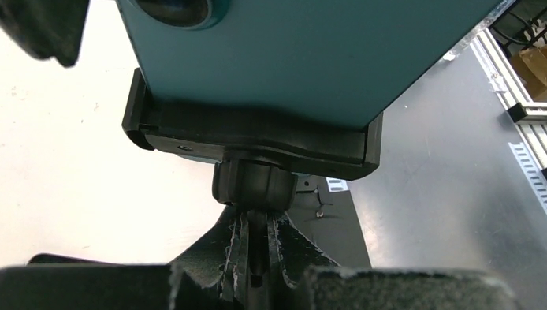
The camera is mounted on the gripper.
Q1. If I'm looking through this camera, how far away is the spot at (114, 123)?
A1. In camera coordinates, the spot at (114, 123) has a depth of 41.2 centimeters.

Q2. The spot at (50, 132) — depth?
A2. From the viewpoint of this photo, the spot at (50, 132) is 38.5 centimeters away.

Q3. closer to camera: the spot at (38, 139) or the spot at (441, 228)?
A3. Between the spot at (38, 139) and the spot at (441, 228), the lens is nearest to the spot at (38, 139).

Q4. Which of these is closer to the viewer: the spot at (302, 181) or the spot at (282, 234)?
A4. Comparing the spot at (302, 181) with the spot at (282, 234), the nearer to the camera is the spot at (282, 234).

